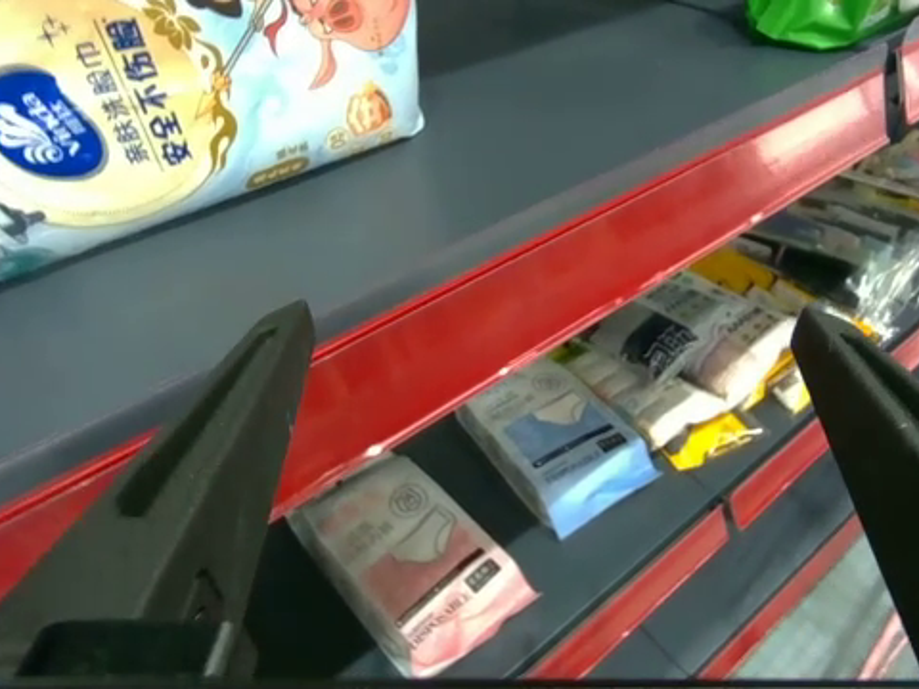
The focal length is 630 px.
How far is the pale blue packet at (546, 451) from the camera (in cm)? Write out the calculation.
Real span ≈ 12.1 cm
Opposite edges: (510, 481), (604, 406)
Span in pixels = √((604 − 510)² + (481 − 406)²) = 120 px
Depth = focal length × real span / span in pixels = 630 × 12.1 / 120 = 63.5 cm
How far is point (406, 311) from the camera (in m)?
0.200
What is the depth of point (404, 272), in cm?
20.3
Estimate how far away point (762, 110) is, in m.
0.273
